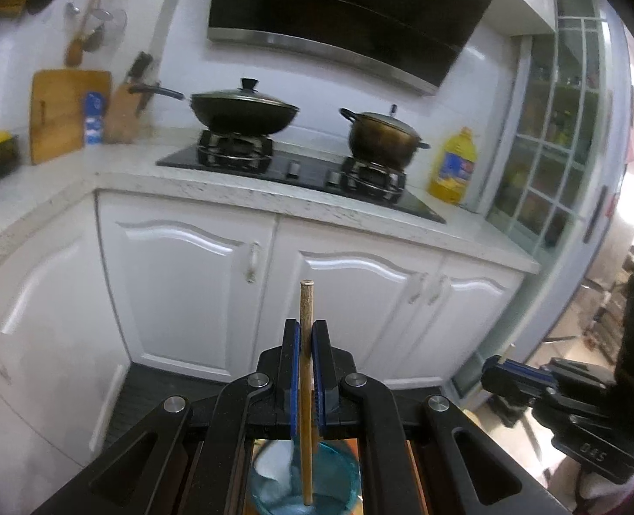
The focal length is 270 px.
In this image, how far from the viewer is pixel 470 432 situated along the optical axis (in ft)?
0.163

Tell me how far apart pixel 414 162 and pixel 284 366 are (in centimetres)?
120.2

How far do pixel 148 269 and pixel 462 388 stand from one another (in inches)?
51.79

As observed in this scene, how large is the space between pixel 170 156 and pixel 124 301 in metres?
0.428

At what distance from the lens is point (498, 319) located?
90.9 centimetres

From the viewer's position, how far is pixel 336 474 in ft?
0.762

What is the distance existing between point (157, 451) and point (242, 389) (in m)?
0.034

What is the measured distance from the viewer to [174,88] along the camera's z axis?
0.799m

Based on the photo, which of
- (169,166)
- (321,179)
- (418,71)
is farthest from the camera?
(418,71)

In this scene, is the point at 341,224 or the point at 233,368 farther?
the point at 233,368

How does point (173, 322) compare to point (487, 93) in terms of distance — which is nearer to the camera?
point (173, 322)

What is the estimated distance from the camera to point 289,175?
62.5 cm

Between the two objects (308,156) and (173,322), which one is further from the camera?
(308,156)

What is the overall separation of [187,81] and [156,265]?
0.757 m

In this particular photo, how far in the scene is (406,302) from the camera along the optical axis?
73.1 cm

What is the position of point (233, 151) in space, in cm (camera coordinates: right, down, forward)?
(-23.5, -30.6, 70.1)

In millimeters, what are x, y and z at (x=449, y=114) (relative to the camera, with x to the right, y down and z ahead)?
(605, -645, 982)

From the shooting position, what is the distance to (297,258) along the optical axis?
2.024 ft

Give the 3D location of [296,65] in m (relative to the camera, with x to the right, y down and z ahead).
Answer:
(-0.067, -0.742, 0.841)

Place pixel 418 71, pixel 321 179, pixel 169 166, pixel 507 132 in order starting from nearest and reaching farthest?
pixel 169 166, pixel 321 179, pixel 418 71, pixel 507 132

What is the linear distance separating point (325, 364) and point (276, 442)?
0.659 feet

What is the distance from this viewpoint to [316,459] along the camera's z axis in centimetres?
24.5

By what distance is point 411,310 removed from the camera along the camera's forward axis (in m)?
0.752
